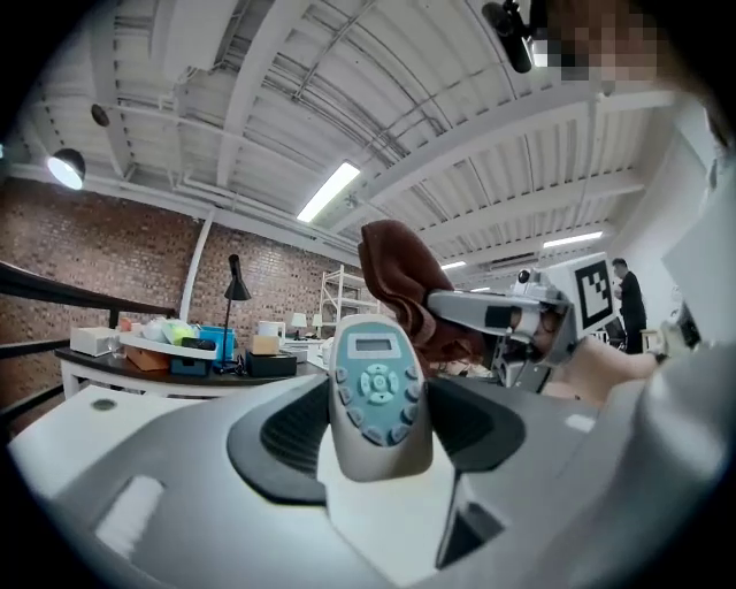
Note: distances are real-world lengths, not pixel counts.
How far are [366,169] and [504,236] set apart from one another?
128.25 inches

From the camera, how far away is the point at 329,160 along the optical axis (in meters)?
1.879

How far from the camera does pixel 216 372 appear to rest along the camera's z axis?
52.2cm

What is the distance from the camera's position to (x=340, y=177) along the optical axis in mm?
1536

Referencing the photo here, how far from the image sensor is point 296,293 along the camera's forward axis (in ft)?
9.561

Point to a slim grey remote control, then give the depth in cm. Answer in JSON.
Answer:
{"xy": [374, 385], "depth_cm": 8.0}

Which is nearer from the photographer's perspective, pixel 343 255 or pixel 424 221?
pixel 424 221

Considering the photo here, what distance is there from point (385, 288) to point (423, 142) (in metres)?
2.341

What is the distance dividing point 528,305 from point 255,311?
3.008m

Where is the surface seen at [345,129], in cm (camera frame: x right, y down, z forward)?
(-27.9, -174.3, 147.5)

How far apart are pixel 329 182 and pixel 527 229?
390.6cm

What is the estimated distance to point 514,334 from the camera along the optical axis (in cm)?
11.8

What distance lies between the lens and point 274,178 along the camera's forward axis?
2099mm

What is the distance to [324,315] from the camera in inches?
125.96

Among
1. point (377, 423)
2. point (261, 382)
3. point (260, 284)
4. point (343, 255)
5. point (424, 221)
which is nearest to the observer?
point (377, 423)

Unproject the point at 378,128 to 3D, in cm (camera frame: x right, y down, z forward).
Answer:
(8.2, -176.0, 148.2)

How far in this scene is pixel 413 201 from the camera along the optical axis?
262.1 centimetres

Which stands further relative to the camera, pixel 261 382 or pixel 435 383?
pixel 261 382
